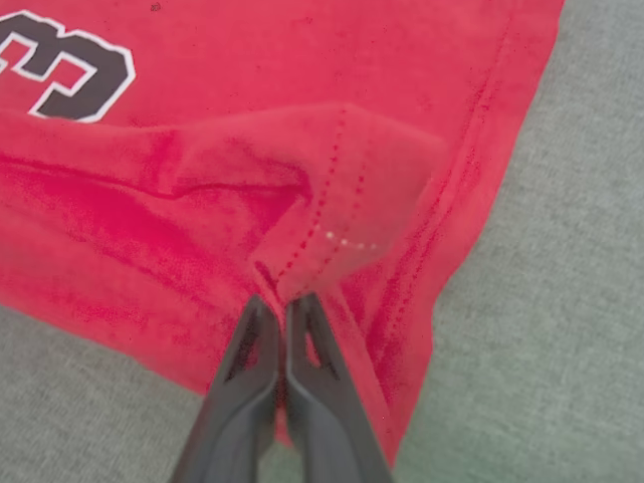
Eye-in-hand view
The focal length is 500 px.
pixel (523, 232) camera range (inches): 6
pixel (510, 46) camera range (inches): 7
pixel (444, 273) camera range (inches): 6
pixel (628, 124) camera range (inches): 7
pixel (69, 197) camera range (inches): 6
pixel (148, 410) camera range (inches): 6
